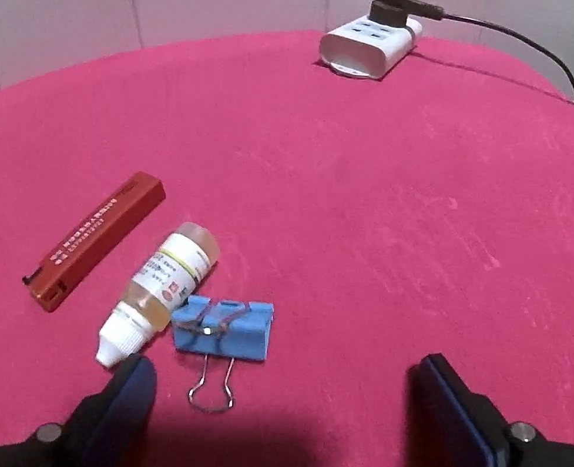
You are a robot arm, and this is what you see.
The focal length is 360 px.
Does the camera see the white power strip at (368, 44) from a shorter distance than the small dropper bottle at (163, 290)? no
The red lighter at (96, 237) and the blue binder clip at (224, 324): which of them is farther from the lens? Reply in plain English. That's the red lighter.
Tell me which of pixel (160, 435) and pixel (534, 89) is more distant from the lens. Reply in plain English. Probably pixel (534, 89).
Please identify which of pixel (482, 307) and pixel (279, 217) is nearest the camera. Reply in plain English. Pixel (482, 307) is closest.
Quick one: depth of pixel (192, 387)? Reply in plain English. 0.110 metres.
How far are the red lighter at (96, 237) and the blue binder clip at (224, 324) from each other? Reply in plain English. 0.073 metres or so.
Measure the straight-line distance from the small dropper bottle at (163, 290) to the white power strip at (368, 44). Reply in plain English. About 0.226 metres.
At what distance from the camera does pixel (168, 308) appear? Reply in plain English. The camera is 0.117 metres from pixel (168, 308).
